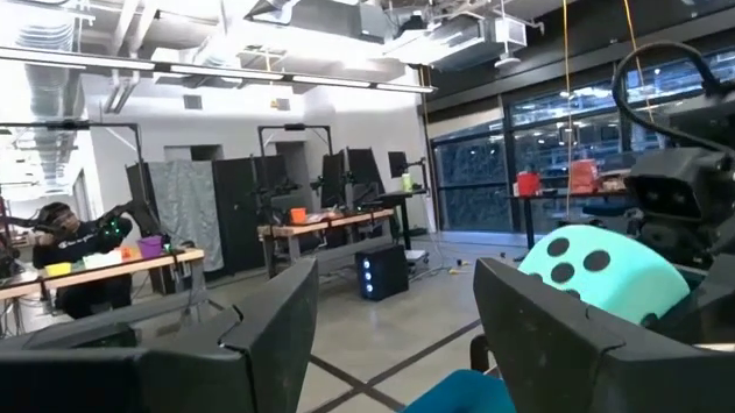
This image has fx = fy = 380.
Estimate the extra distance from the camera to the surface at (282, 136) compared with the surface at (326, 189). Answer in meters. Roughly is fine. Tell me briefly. About 0.8 meters.
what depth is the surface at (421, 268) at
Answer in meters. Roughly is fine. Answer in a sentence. The depth is 4.6 meters.
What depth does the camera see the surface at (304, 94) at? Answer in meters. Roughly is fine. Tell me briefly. 5.6 meters.
